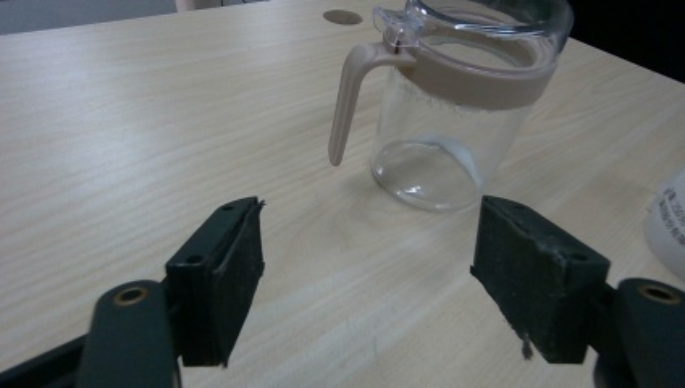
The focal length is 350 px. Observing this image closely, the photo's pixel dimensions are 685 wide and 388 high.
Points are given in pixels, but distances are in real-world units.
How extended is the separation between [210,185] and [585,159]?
0.280 m

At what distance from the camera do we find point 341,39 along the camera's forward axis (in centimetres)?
38.4

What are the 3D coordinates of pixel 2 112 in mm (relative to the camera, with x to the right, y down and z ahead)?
(-229, -55, 235)

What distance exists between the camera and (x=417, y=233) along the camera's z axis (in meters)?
0.203

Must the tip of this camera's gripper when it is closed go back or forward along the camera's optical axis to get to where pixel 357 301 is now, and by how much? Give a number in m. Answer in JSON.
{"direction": "forward", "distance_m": 0.056}

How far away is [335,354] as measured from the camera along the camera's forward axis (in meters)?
0.152

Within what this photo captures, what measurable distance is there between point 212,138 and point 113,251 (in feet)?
0.323

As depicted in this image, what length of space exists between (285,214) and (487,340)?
122mm

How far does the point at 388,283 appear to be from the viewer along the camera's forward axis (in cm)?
17.8

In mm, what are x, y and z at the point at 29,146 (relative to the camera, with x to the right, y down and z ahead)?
(-194, -30, 216)

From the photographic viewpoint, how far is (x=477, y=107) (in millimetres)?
164

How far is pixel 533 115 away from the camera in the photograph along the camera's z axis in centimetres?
31.4

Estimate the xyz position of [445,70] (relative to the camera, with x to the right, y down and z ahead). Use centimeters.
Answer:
(4.5, -5.5, 15.5)

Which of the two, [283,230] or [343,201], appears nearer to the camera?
[283,230]

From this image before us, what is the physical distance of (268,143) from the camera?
24.5 cm

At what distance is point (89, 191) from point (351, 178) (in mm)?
153

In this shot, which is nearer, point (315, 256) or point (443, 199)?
point (315, 256)

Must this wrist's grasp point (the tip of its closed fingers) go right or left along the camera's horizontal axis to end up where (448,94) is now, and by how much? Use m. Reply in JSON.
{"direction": "right", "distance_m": 0.039}

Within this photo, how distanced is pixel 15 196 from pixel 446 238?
24.0 centimetres

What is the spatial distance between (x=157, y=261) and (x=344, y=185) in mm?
113

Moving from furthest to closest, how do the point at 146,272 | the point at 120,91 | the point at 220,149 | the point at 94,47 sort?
the point at 94,47
the point at 120,91
the point at 220,149
the point at 146,272

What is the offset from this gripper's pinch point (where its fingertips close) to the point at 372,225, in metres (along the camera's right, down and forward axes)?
(0.008, 0.011, 0.090)

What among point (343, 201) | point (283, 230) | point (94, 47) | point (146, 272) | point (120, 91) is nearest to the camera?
point (146, 272)

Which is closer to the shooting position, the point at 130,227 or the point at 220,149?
the point at 130,227

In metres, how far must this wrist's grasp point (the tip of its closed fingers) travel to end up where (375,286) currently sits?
0.074

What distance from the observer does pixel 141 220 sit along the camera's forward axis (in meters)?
0.188

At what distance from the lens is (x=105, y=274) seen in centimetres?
16.5
